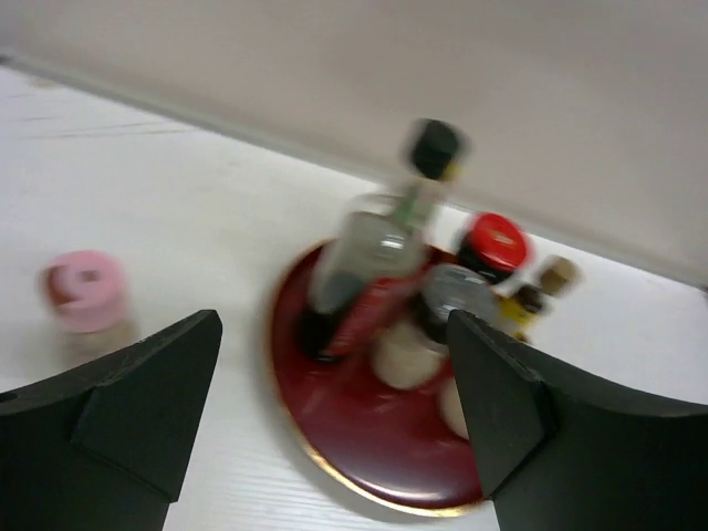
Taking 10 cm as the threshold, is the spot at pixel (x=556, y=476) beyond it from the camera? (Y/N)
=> N
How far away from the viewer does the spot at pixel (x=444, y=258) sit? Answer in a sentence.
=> The spot at pixel (x=444, y=258) is at a depth of 52.8 cm.
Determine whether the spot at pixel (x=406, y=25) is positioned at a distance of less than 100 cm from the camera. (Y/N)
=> Y
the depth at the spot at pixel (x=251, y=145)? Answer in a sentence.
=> The spot at pixel (x=251, y=145) sits 57.1 cm from the camera.
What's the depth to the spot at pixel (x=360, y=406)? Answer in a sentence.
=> From the lens, the spot at pixel (x=360, y=406) is about 39.9 cm away.
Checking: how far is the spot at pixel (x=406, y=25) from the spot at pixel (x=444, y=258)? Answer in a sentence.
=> The spot at pixel (x=406, y=25) and the spot at pixel (x=444, y=258) are 26.6 cm apart.
